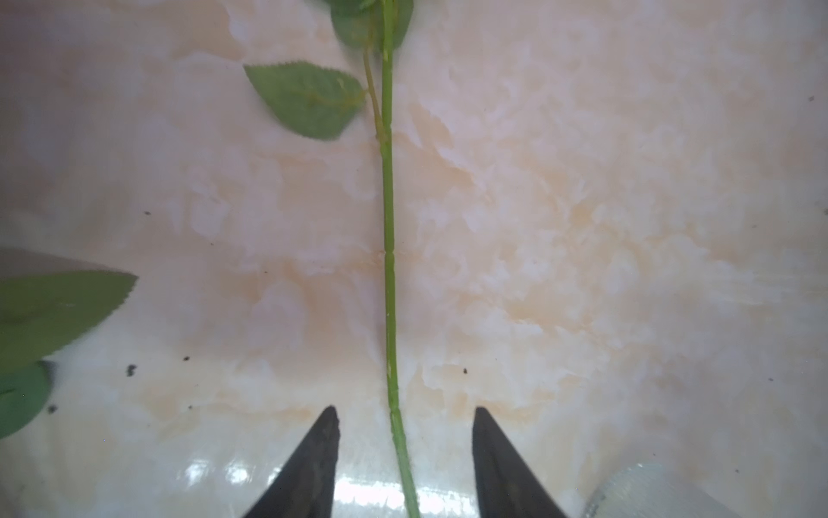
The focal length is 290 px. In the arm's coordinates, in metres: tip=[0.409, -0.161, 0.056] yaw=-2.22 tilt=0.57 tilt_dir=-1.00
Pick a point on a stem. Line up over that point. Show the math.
Stem: pixel (384, 130)
Going straight down, the gripper lands at: (378, 378)
Offset right in the image ≈ 0.002 m
Offset up in the image ≈ 0.113 m
Image right, in the arm's axes = (cos(yaw), sin(yaw)) = (cos(-2.22), sin(-2.22)) = (-0.605, -0.797)
Image up, in the arm's axes = (-sin(yaw), cos(yaw)) = (0.797, -0.605)
Move = offset right × image right + offset up × image up = 0.002 × (-0.605, -0.797) + 0.113 × (0.797, -0.605) = (0.089, -0.070) m
New position = tip + move = (0.409, -0.161) + (0.089, -0.070) = (0.498, -0.231) m
Length of the move = √(0.089² + (-0.070)²) = 0.113 m
Lined up already (within 0.02 m)? 0.113 ≥ 0.02, so no
